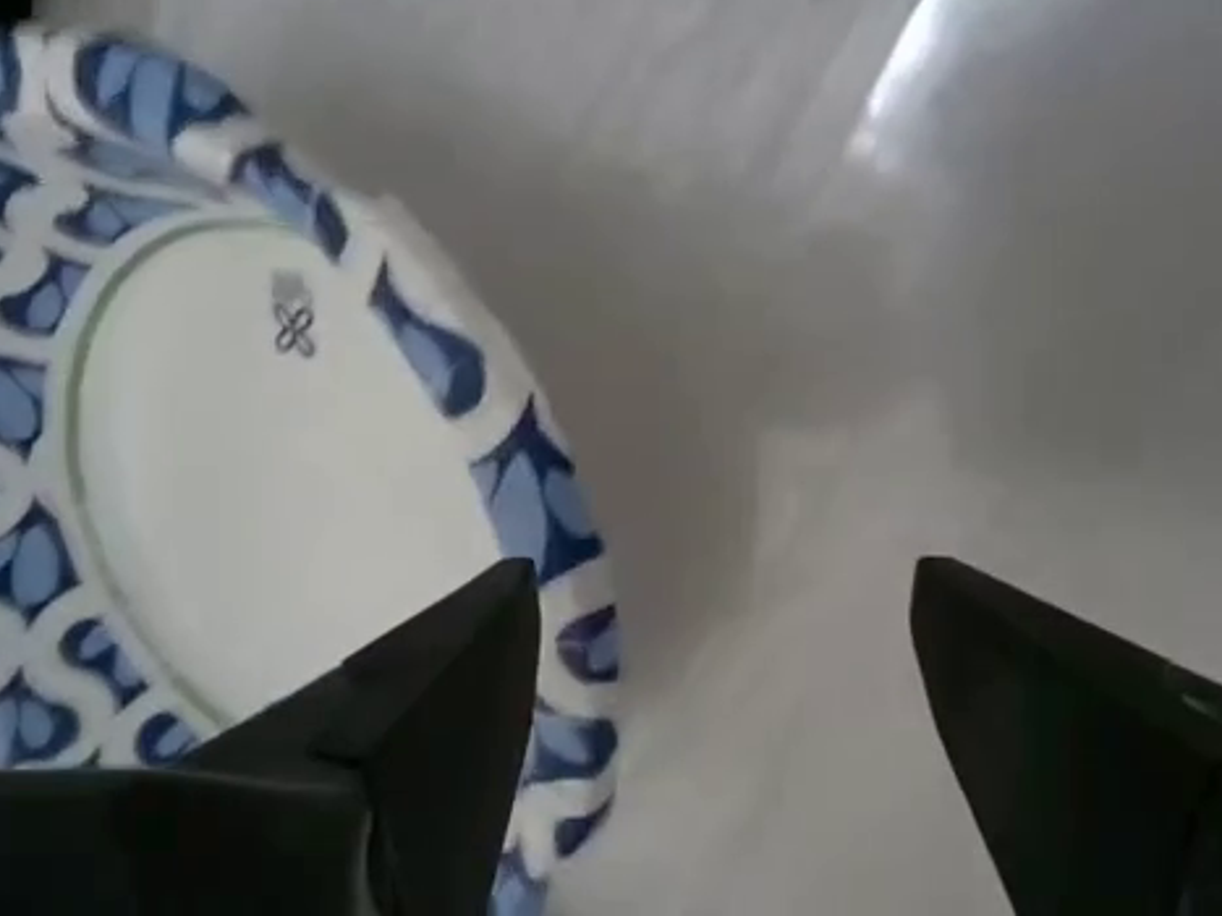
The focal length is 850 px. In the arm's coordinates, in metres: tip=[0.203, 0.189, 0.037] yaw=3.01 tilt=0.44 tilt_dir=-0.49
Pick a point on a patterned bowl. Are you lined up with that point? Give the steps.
Patterned bowl: pixel (171, 365)
Spot straight below the gripper: (804, 516)
Gap right in the picture ≈ -0.140 m
Gap up in the picture ≈ 0.023 m
Picture right, in the arm's axes = (cos(yaw), sin(yaw)) = (cos(3.01), sin(3.01)) = (-0.991, 0.131)
Picture up, in the arm's axes = (-sin(yaw), cos(yaw)) = (-0.131, -0.991)
Move = gap right * picture right + gap up * picture up = -0.140 * (-0.991, 0.131) + 0.023 * (-0.131, -0.991) = (0.136, -0.041) m
Goal = tip + move = (0.203, 0.189) + (0.136, -0.041) = (0.339, 0.148) m
Distance to move = sqrt(0.136^2 + (-0.041)^2) = 0.142 m
Lined up (within 0.02 m)? 0.142 >= 0.02, so no
